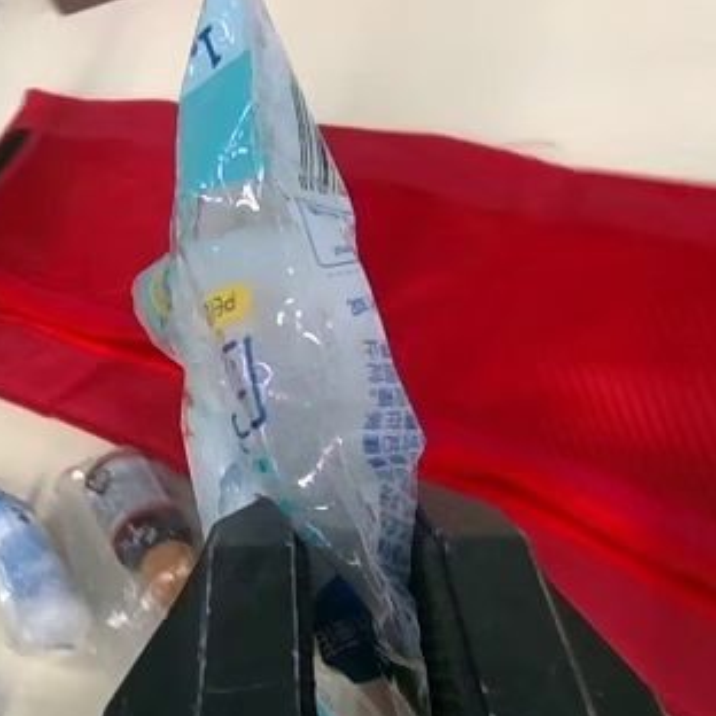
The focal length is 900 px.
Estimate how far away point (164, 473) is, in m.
0.33
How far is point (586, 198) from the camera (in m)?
0.33
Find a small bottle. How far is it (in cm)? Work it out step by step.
Pixel: (148, 531)
Edges: (113, 547), (176, 505)
Span in pixels = sqrt((176 - 113)**2 + (547 - 505)**2) = 76 px
Real span ~ 2.7 cm
Distance from the camera = focal length * real span / span in pixels = 900 * 2.7 / 76 = 32.0 cm
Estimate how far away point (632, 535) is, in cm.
25.1
